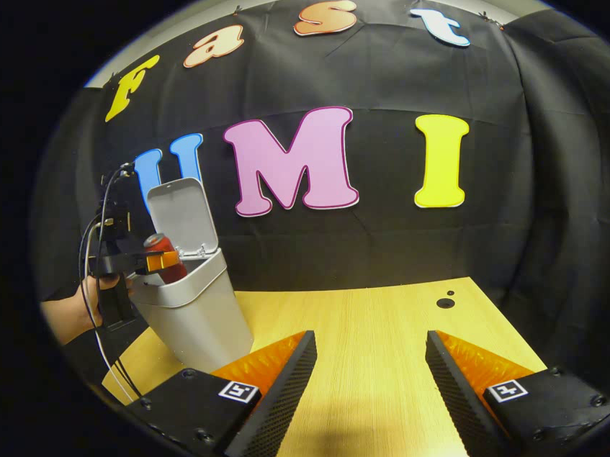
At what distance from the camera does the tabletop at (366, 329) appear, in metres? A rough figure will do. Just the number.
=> 0.52
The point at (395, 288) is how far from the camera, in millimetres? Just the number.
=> 683
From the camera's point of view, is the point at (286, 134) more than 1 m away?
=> Nope
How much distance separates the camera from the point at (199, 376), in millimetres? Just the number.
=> 74
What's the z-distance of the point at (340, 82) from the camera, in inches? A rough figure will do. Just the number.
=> 21
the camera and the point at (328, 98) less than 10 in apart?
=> Nope
